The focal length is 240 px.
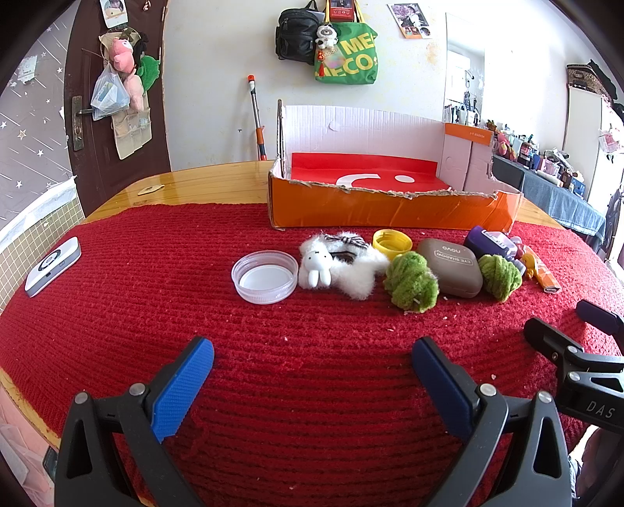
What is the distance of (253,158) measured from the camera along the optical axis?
1328 mm

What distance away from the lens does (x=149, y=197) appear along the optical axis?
1.062 ft

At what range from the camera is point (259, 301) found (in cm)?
13.6

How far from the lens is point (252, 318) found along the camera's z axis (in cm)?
12.9

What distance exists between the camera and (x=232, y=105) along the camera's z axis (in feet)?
3.623

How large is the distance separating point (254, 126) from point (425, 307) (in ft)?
4.735

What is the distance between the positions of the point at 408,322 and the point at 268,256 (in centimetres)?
10.1

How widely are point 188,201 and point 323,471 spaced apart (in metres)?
0.330

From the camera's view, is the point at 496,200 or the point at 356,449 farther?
the point at 496,200

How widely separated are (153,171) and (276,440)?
1.603 metres

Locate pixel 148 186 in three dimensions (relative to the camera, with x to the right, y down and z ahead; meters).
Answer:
(-0.339, -0.174, 0.384)

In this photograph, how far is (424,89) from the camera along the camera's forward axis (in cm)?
98.4

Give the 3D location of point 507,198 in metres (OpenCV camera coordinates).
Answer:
(0.199, -0.074, 0.176)

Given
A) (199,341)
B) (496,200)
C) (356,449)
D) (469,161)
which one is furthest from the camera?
(469,161)

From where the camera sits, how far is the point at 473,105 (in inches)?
40.23

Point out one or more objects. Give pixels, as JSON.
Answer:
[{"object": "clear plastic lid", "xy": [265, 277]}]

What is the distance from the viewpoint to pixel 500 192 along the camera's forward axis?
0.549ft

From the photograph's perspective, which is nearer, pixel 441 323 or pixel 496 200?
pixel 441 323
